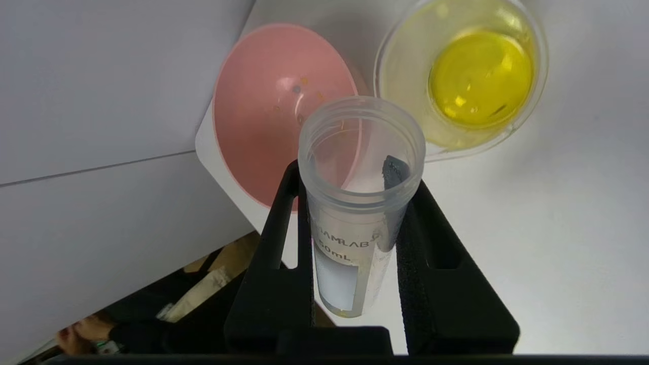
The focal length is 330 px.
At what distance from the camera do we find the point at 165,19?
0.914ft

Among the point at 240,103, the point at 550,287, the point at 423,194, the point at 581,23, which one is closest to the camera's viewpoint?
the point at 423,194

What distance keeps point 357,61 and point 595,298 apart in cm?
26.4

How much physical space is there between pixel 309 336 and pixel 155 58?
0.32 metres

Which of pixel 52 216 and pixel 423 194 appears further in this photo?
pixel 52 216

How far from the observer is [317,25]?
1.006 feet

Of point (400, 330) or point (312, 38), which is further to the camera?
point (400, 330)

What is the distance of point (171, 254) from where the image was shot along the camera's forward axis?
0.65m

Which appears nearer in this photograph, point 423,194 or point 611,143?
point 423,194

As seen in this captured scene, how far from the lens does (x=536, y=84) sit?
22.9 cm

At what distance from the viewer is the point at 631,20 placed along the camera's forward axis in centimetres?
19.8

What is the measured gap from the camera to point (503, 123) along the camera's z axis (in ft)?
0.80

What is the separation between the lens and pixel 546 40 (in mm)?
221

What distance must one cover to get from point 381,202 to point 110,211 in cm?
43.3

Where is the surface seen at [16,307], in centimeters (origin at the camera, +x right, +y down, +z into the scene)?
(-38.2, 16.0, 40.7)

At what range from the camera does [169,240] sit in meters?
0.60

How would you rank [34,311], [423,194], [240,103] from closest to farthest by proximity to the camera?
[423,194]
[240,103]
[34,311]

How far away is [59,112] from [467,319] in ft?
1.10

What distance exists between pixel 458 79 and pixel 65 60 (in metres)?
0.30

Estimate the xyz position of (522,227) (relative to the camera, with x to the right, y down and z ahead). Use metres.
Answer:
(0.158, 0.037, 0.255)

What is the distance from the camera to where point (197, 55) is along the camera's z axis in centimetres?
33.4

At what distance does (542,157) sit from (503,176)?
0.03m

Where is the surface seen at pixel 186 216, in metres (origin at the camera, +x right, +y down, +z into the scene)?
(-0.240, 0.065, 0.582)
